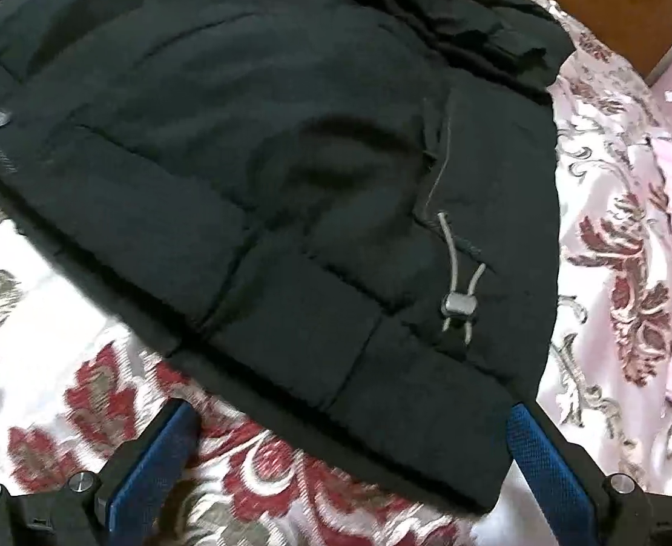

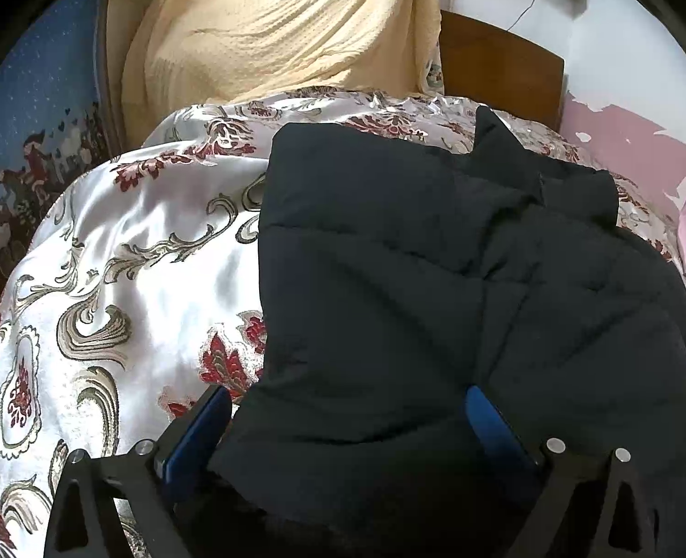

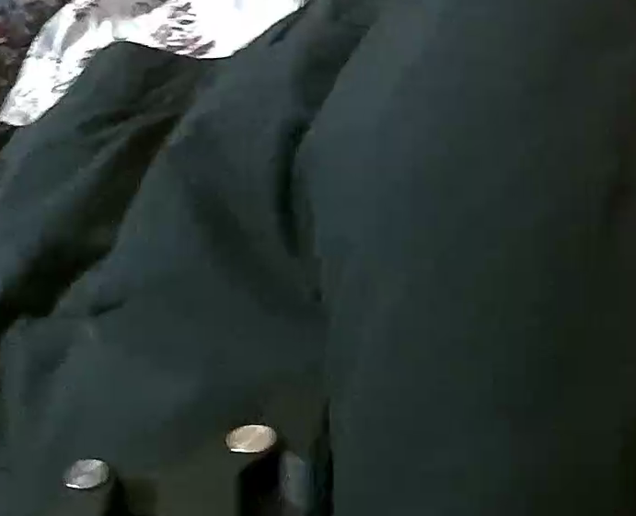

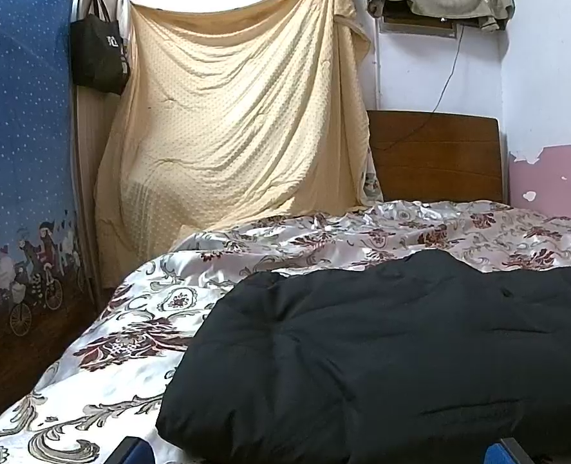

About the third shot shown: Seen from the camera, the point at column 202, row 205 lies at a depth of 18 cm.
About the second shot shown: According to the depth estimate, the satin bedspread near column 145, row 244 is 17 cm from the camera.
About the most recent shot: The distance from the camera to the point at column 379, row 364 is 27 cm.
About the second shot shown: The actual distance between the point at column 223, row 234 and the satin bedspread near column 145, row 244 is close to 6 cm.
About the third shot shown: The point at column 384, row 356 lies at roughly 9 cm from the camera.
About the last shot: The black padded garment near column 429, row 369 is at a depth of 25 cm.
